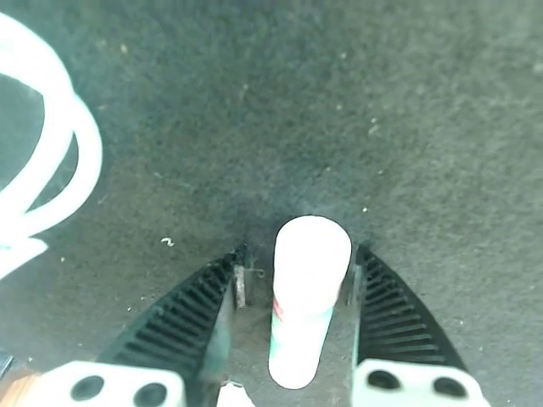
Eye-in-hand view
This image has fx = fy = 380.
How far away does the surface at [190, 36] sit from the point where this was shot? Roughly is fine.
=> 9 centimeters
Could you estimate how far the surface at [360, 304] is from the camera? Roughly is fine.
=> 10 centimeters
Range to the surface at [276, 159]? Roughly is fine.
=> 11 centimeters
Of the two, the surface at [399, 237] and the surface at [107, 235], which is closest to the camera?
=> the surface at [399, 237]
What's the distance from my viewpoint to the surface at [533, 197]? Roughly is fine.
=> 10 centimeters
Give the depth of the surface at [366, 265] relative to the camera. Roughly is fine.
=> 12 centimeters
